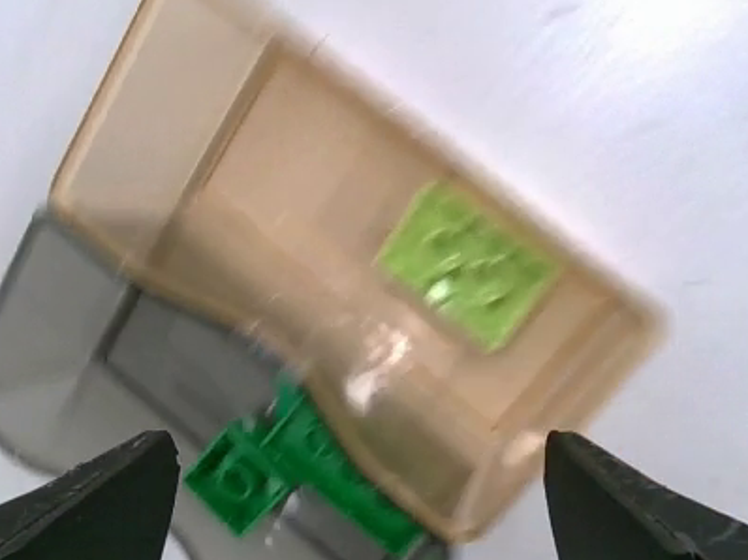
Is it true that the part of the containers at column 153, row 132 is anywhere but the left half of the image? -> No.
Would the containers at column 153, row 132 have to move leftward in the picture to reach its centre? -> No.
